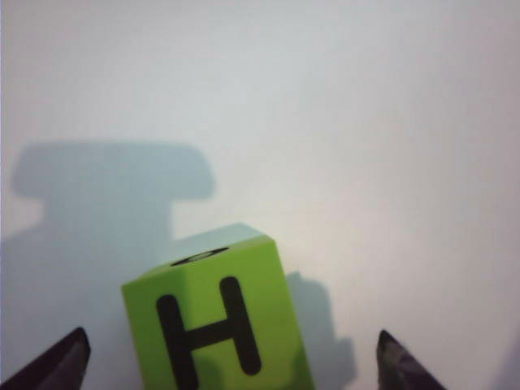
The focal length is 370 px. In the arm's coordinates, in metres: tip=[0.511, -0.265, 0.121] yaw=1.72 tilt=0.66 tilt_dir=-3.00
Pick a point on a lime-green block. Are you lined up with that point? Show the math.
Lime-green block: pixel (217, 323)
Spot straight below the gripper: (236, 327)
Error right in the picture ~ -0.006 m
Error up in the picture ~ 0.001 m
Picture right, in the arm's axes = (cos(yaw), sin(yaw)) = (cos(1.72), sin(1.72)) = (-0.149, 0.989)
Picture up, in the arm's axes = (-sin(yaw), cos(yaw)) = (-0.989, -0.149)
Move = error right * picture right + error up * picture up = -0.006 * (-0.149, 0.989) + 0.001 * (-0.989, -0.149) = (0.000, -0.006) m
Goal = tip + move = (0.511, -0.265) + (0.000, -0.006) = (0.511, -0.271) m
Length of the move = sqrt(0.000**2 + (-0.006)**2) = 0.006 m
Lined up (within 0.02 m)? 0.006 < 0.02, so yes
